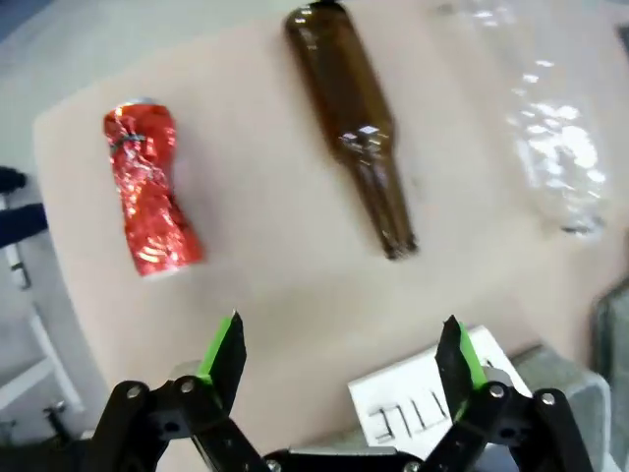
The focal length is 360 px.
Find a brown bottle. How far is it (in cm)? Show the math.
Position in the image: (358, 129)
Edge pixels: (327, 142), (392, 115)
Size in the image = √((392 - 327)² + (142 - 115)²) = 70 px
Physical size ≈ 4.9 cm
Distance = focal length · physical size / size in the image = 360 · 4.9 / 70 = 25.2 cm
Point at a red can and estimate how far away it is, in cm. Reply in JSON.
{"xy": [148, 193], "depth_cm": 23.0}
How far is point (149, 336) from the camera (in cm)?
28.1
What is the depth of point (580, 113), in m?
0.282
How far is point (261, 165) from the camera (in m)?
0.274
